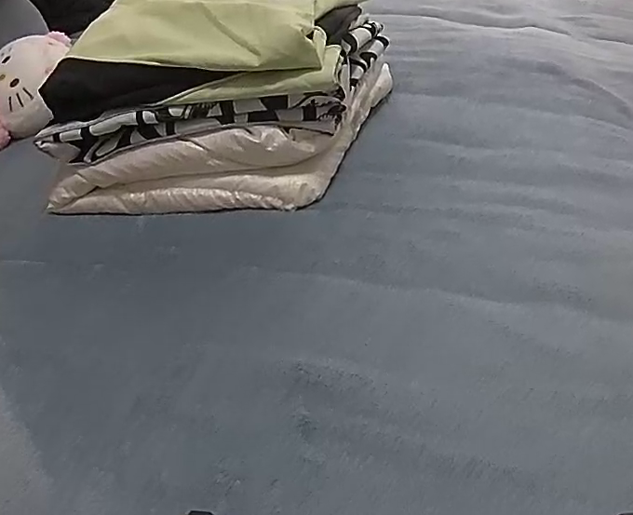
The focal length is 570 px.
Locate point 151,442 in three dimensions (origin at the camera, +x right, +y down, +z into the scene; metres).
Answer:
(-0.117, 0.121, 0.369)

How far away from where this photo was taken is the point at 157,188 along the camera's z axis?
571 mm

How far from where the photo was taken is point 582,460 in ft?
1.047

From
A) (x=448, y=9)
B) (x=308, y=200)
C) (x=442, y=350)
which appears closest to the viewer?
(x=442, y=350)

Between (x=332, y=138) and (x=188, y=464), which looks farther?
(x=332, y=138)

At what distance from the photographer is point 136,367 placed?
425 millimetres

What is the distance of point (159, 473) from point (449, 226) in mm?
319

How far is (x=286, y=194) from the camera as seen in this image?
552 mm

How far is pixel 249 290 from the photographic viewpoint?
0.472 meters

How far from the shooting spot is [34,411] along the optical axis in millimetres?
400

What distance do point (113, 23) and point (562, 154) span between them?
0.513 metres

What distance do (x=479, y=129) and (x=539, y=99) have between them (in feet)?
0.451

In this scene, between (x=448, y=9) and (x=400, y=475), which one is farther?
(x=448, y=9)

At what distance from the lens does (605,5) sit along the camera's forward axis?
3.616 feet

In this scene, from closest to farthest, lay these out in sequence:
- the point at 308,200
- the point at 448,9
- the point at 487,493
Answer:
1. the point at 487,493
2. the point at 308,200
3. the point at 448,9

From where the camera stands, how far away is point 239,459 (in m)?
0.350

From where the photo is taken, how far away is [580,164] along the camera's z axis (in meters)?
0.578

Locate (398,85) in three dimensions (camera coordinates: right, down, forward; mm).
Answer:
(104, -238, 758)

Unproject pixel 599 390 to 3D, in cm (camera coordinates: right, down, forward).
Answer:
(19.7, 8.9, 35.8)

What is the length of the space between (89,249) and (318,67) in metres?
0.281

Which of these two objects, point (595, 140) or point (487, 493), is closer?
point (487, 493)

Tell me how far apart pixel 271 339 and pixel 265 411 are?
0.065 meters

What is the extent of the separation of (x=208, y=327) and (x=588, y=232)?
34.5 centimetres
